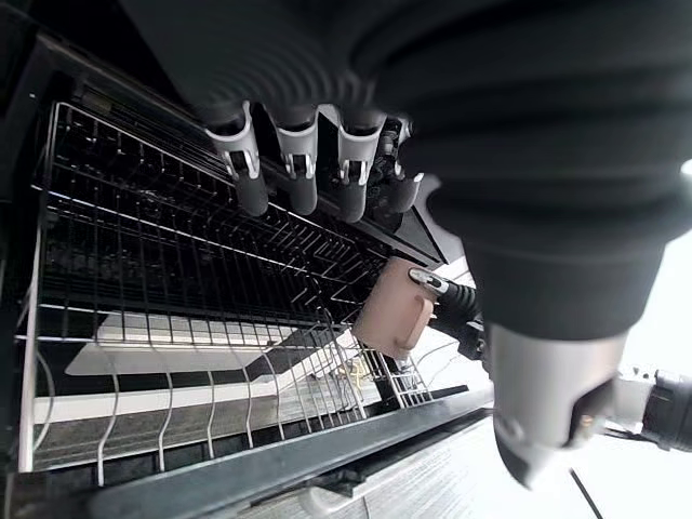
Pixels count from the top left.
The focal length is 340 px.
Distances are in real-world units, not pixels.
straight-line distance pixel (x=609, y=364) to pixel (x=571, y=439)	2.2 cm
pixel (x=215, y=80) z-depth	7.4 cm
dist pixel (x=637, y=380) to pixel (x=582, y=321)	36.5 cm
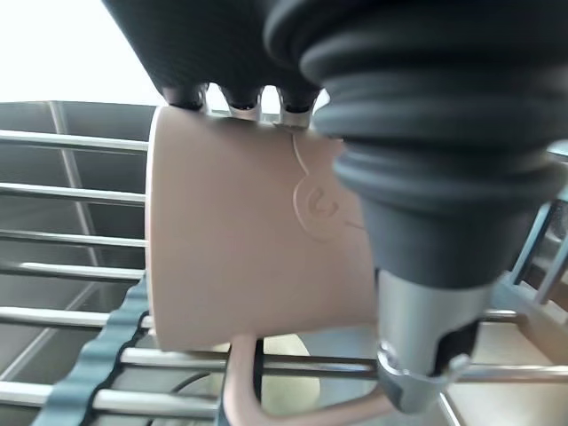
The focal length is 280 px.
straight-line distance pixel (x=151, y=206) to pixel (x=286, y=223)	4.5 cm
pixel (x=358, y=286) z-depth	10.4 cm
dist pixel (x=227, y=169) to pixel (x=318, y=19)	5.8 cm
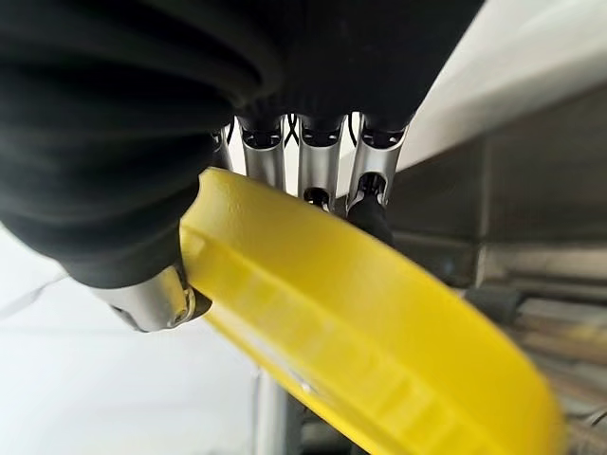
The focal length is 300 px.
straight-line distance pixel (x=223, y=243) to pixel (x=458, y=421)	6.6 cm
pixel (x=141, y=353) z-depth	37.0 cm
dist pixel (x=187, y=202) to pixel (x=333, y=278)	3.7 cm
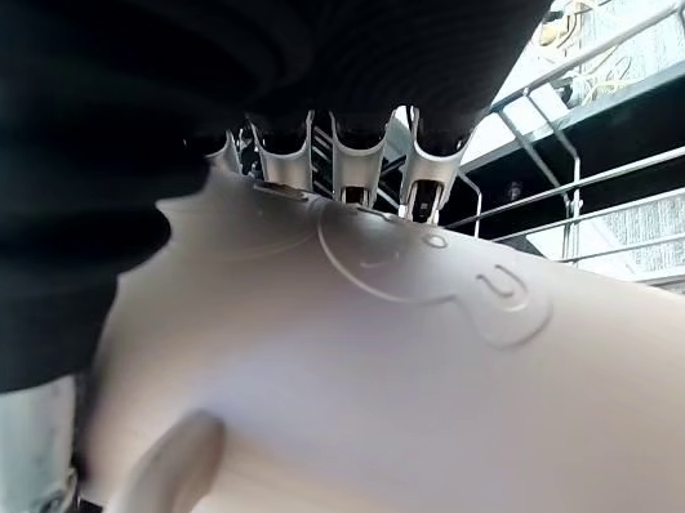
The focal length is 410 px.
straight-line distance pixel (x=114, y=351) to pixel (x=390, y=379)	5.2 cm
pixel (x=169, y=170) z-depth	5.5 cm
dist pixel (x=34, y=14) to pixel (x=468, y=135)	8.9 cm
